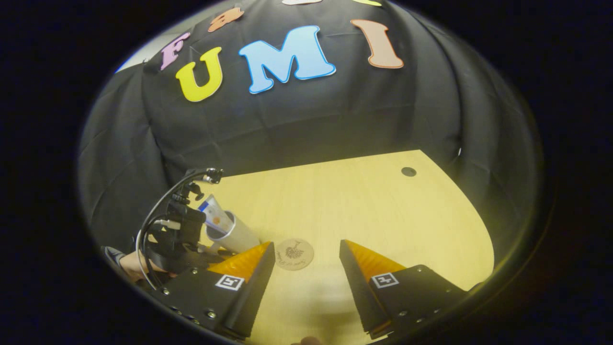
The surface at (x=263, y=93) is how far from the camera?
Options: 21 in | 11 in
21 in
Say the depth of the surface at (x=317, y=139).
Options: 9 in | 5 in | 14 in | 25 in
25 in
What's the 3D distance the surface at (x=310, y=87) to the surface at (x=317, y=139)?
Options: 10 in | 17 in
10 in
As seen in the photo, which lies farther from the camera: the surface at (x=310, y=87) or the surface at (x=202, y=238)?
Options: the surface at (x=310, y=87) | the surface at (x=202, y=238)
the surface at (x=310, y=87)
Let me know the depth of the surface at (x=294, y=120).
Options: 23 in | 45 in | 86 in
23 in
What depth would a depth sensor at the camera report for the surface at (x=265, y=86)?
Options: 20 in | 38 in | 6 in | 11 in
20 in
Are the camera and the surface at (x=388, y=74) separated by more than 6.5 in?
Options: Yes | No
Yes
